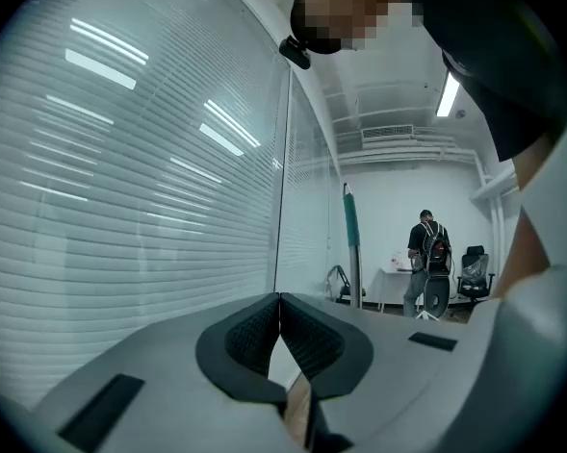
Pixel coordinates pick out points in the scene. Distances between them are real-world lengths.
Let me check the distance from pixel (383, 165) to pixel (270, 128). Roughly is fine. Tell me briefly. About 2920 mm apart.
Depth order question: does pixel (211, 254) come after pixel (392, 266) going away from the camera? (yes/no) no
Depth reading at pixel (238, 168)? Roughly is fine. Tell me briefly. Roughly 379 mm.
If I drew a straight line from pixel (211, 254) to pixel (238, 258), how long would it be? Roughly is fine. Tell me briefly. Best guess: 90 mm.
What is the distance between the camera and pixel (315, 194)? Roughly is fine. Tell me briefly. Somewhere near 1029 mm.
Which sits closer to the camera, pixel (238, 258) or pixel (383, 165), in this frame? Tell me briefly. Pixel (238, 258), I think.
What's the camera depth reading for pixel (270, 128)? Roughly is fine. Tell me briefly. 515 mm from the camera.
what is distance between pixel (238, 168) and pixel (315, 194)
Roughly is fine. Tell me briefly. Estimated: 745 mm.
